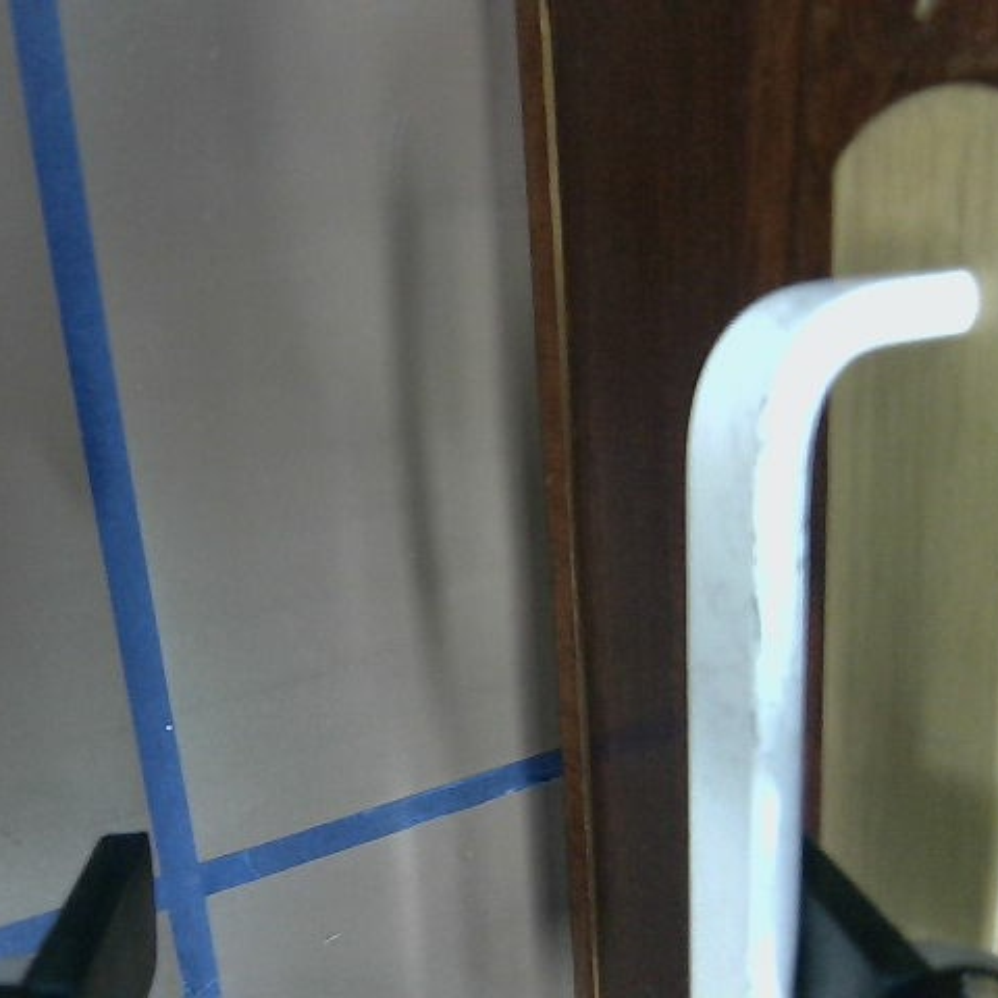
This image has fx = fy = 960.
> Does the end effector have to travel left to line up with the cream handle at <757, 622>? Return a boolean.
false
